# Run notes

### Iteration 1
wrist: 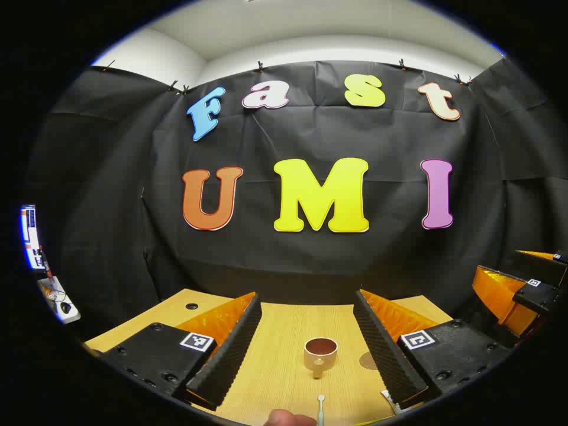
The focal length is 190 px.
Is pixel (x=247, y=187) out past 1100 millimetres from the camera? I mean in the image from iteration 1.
No.

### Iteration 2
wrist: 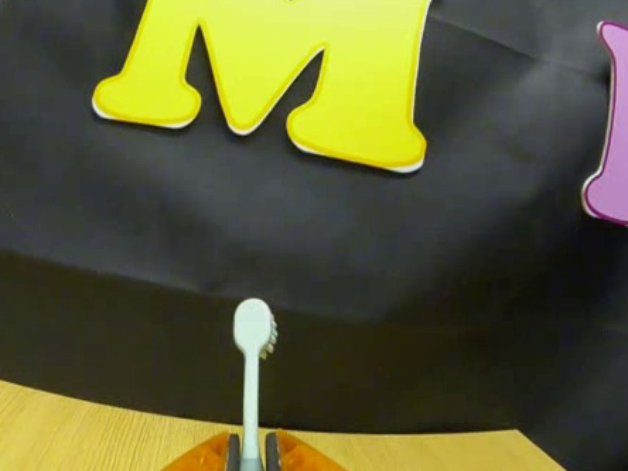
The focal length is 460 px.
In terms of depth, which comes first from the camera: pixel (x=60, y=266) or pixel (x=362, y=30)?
Pixel (x=60, y=266).
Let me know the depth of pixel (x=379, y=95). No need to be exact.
About 452 millimetres.
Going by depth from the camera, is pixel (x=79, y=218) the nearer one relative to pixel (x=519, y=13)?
Yes.
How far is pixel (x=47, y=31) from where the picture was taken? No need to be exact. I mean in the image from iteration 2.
About 365 millimetres.
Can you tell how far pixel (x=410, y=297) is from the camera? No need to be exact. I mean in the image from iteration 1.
About 566 millimetres.
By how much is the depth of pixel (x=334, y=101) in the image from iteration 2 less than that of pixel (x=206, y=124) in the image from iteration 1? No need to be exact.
300 millimetres.
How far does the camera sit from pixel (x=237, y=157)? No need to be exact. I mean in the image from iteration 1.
About 711 millimetres.
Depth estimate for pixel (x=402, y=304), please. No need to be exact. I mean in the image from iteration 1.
About 524 millimetres.
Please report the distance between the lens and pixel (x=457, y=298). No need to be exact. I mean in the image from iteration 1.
About 470 millimetres.
